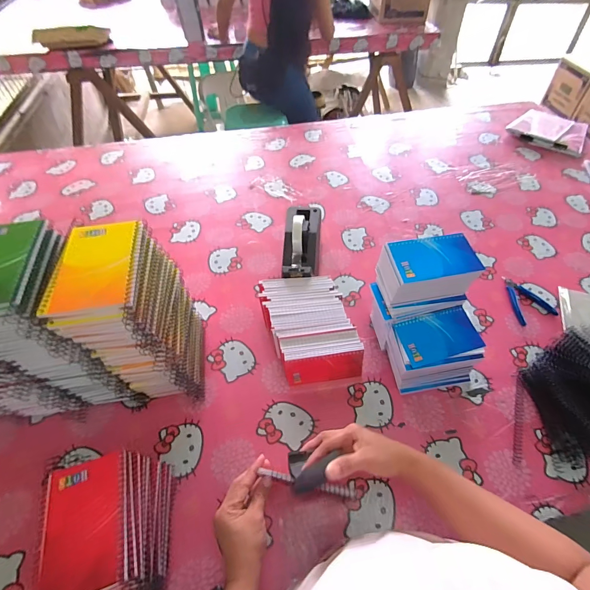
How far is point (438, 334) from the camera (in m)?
0.54
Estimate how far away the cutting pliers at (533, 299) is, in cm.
69.9
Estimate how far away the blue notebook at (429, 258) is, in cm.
51.2
